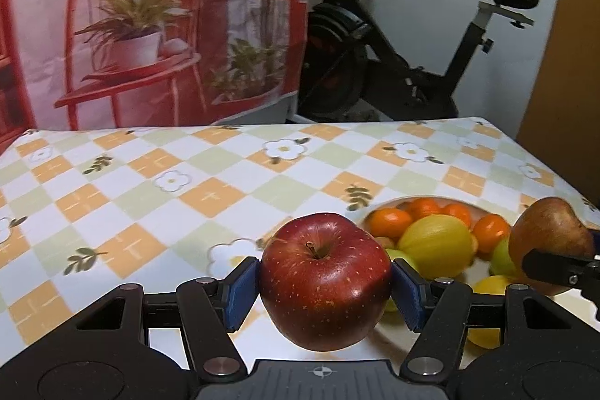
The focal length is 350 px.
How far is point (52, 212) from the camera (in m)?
0.30
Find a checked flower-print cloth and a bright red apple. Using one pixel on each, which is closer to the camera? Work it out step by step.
Checked flower-print cloth: pixel (168, 193), depth ~ 35.5 cm
Bright red apple: pixel (326, 280), depth ~ 12.5 cm
Depths: 12.5 < 35.5
Closer to the camera: bright red apple
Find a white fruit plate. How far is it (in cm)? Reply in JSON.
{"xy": [402, 340], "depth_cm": 23.2}
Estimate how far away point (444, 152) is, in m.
0.50
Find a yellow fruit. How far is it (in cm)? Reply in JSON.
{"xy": [437, 247], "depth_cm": 25.9}
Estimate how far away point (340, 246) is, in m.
0.14
